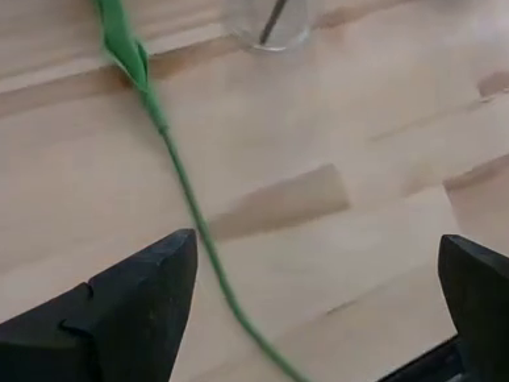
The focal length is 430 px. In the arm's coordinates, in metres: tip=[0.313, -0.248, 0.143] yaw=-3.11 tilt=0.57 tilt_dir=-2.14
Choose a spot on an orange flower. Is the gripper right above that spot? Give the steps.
Orange flower: at (146, 84)
Spot straight below the gripper: (220, 241)
Error right in the image ≈ -0.042 m
Error up in the image ≈ 0.086 m
Image right, in the arm's axes = (cos(yaw), sin(yaw)) = (cos(-3.11), sin(-3.11)) = (-1.000, -0.032)
Image up, in the arm's axes = (-sin(yaw), cos(yaw)) = (0.032, -1.000)
Move = error right × image right + error up × image up = -0.042 × (-1.000, -0.032) + 0.086 × (0.032, -1.000) = (0.045, -0.085) m
New position = tip + move = (0.313, -0.248) + (0.045, -0.085) = (0.358, -0.333) m
Distance to move = √(0.045² + (-0.085)²) = 0.096 m
Lined up (within 0.02 m)? 0.096 ≥ 0.02, so no
